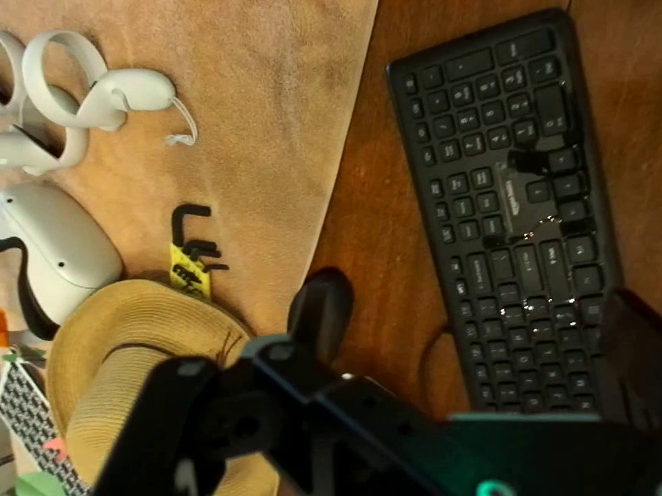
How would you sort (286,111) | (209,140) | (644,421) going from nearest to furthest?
1. (644,421)
2. (286,111)
3. (209,140)

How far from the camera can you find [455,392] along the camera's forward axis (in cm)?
46.1

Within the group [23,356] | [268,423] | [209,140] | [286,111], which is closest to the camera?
[268,423]

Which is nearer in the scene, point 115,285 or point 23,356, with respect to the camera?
point 115,285

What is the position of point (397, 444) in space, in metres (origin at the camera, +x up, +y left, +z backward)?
(-0.031, -0.011, -0.080)

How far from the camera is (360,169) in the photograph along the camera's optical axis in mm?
450

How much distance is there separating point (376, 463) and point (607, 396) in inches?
14.45

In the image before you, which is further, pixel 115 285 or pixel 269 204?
pixel 115 285

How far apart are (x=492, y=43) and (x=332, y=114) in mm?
148

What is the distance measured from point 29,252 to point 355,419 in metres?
0.591

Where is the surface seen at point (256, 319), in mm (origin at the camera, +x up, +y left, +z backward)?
(-77, 80, -550)

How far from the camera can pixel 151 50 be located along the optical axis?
534 mm

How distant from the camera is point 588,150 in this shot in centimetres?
34.2

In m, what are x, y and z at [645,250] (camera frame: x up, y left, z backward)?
(-0.002, -0.226, -0.349)

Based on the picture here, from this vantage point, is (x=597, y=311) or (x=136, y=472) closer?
(x=136, y=472)

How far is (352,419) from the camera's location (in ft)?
0.282

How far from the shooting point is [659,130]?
326mm

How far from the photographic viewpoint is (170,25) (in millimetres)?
514

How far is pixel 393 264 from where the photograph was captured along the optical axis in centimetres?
45.8

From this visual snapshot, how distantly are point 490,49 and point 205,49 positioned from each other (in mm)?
278

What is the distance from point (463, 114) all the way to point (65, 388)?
562mm

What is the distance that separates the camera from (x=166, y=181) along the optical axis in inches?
22.41

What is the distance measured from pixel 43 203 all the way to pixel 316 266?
1.119 ft
